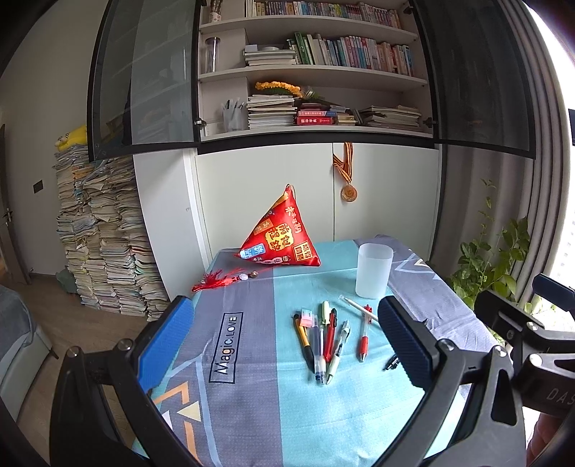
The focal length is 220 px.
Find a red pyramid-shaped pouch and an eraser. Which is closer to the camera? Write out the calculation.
Red pyramid-shaped pouch: at (278, 240), depth ~ 51.3 cm
Eraser: at (306, 320), depth ~ 36.4 cm
Compare the depths: 36.4 < 51.3
Answer: eraser
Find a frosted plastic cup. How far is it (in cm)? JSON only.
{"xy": [374, 282], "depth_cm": 40.4}
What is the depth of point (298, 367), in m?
0.283
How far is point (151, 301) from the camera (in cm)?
100.9
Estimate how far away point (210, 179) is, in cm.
78.9
